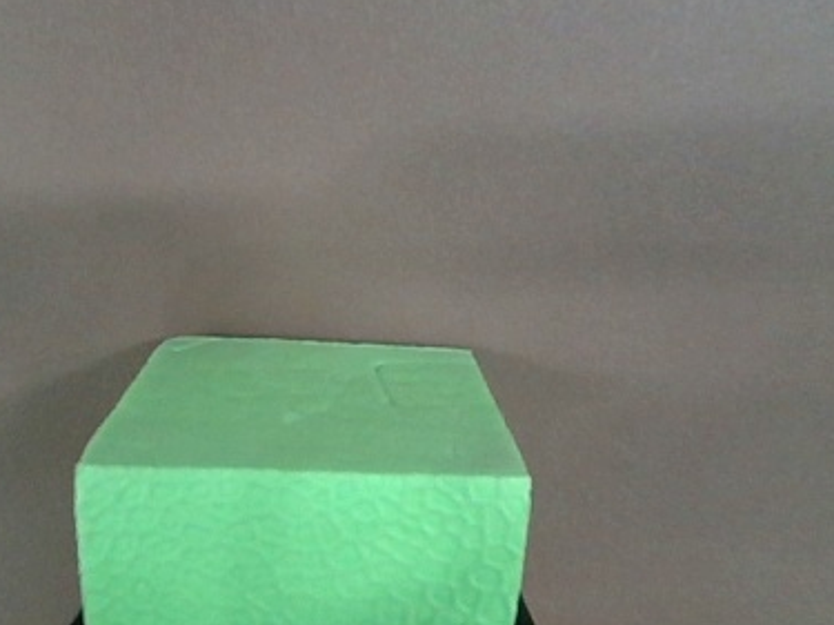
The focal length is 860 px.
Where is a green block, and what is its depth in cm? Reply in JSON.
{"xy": [301, 510], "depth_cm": 11.8}
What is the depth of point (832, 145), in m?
0.164
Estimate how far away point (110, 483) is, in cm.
11.6
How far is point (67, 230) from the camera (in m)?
0.162
